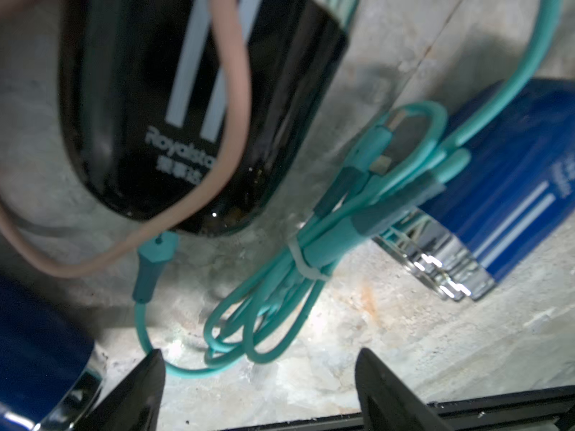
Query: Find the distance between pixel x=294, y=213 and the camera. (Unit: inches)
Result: around 3.9 in
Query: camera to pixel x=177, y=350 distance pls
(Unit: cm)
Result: around 11.0 cm
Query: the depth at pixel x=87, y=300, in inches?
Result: around 3.5 in
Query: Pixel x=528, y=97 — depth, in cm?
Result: around 8.3 cm
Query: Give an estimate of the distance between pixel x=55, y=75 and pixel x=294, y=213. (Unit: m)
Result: around 0.083 m
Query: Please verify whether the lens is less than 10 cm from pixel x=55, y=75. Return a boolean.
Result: true
